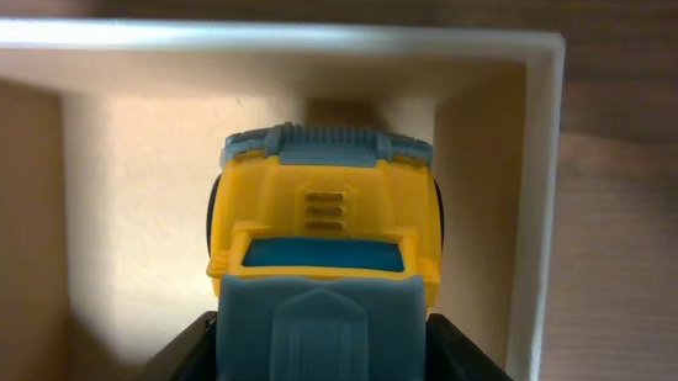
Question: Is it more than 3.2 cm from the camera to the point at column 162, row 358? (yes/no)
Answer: yes

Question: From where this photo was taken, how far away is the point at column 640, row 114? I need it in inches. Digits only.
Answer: 7.8

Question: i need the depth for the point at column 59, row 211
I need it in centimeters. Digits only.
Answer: 18.6

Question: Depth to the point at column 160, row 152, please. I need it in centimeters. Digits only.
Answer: 19.1

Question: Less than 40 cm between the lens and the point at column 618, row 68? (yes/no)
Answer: yes

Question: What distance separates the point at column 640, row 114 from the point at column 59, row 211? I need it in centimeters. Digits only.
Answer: 28.3

